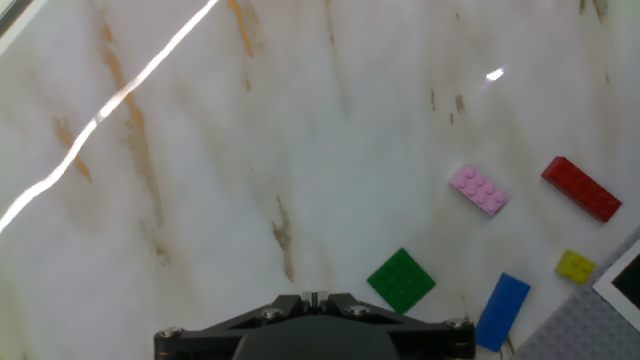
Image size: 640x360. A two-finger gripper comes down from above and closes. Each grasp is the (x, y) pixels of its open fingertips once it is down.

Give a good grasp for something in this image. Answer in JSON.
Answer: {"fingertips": [[456, 212], [495, 165]]}

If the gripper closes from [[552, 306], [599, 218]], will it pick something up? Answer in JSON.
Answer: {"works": false, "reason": "blocked"}

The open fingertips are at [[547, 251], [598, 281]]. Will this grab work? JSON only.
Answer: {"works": true}

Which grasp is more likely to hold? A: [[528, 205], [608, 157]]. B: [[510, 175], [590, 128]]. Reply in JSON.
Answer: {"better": "A", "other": "slips"}

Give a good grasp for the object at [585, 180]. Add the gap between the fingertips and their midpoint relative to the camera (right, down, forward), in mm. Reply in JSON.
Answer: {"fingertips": [[559, 212], [597, 165]], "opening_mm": 39, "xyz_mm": [164, 8, 291]}

